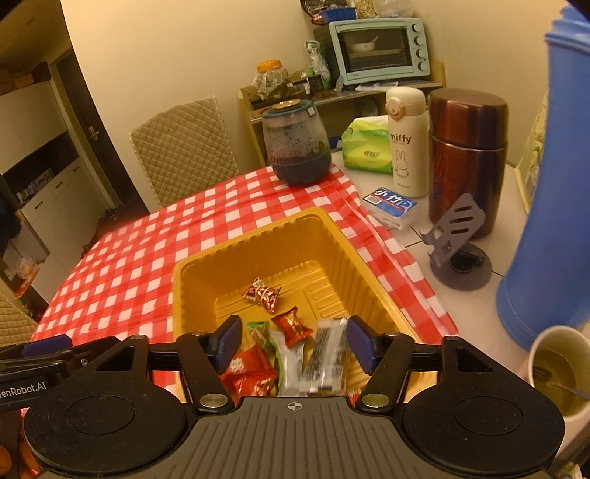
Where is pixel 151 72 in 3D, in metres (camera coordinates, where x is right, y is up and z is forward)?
(-0.697, 0.891, 0.997)

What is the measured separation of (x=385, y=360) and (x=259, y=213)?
457 mm

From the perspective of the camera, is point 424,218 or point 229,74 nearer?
point 424,218

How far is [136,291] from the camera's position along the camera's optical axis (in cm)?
43.7

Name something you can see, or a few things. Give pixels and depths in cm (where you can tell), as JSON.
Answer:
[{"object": "silver bar", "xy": [325, 353], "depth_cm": 24.7}, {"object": "dark glass jar", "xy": [297, 144]}, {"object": "mug", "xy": [560, 371]}, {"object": "yellow plastic tray", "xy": [205, 265], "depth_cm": 35.3}, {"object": "red candy", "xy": [262, 294], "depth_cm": 34.2}]

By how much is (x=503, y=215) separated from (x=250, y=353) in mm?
432

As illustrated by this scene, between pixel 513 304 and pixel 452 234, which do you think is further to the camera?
pixel 452 234

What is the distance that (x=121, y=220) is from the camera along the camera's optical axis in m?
2.602

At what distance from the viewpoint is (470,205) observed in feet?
0.861

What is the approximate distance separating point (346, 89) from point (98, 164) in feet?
9.661

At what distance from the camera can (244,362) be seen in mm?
265

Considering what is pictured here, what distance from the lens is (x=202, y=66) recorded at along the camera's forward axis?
1045mm

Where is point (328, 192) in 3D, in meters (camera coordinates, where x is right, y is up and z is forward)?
(0.064, 0.114, 0.501)

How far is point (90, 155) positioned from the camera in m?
2.362

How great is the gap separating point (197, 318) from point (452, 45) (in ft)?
4.170

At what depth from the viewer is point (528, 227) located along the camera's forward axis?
191 millimetres

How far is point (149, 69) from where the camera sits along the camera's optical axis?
0.987 meters

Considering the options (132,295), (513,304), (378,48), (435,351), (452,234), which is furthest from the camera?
(378,48)
